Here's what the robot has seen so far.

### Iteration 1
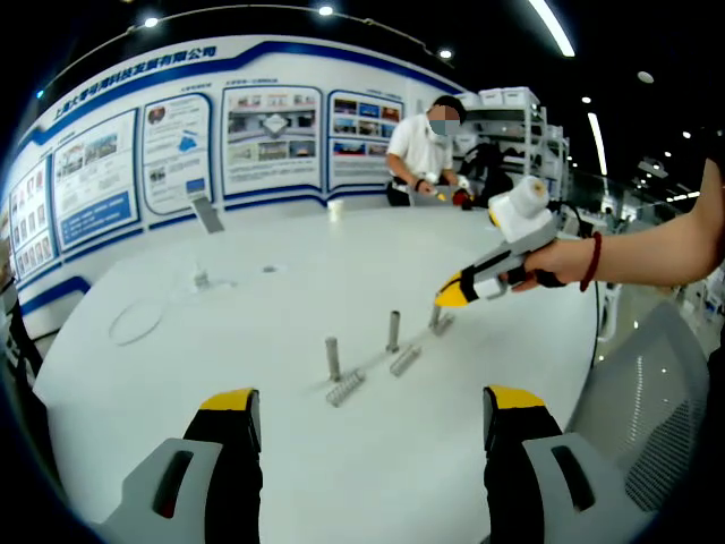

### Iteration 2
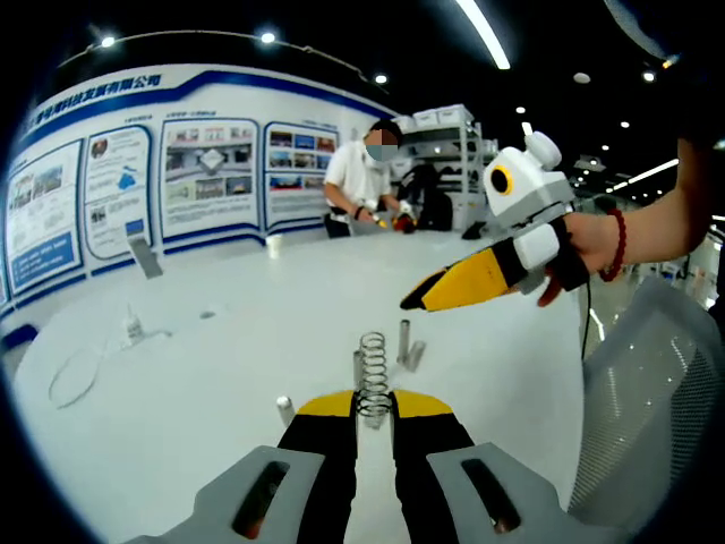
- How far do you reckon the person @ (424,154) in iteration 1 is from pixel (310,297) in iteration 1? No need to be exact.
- 1.42 m.
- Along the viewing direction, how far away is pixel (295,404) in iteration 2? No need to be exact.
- 0.22 m.
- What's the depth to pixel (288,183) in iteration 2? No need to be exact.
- 2.26 m.
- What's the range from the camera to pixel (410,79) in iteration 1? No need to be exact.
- 2.21 m.
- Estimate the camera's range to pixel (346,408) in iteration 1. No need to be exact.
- 0.22 m.
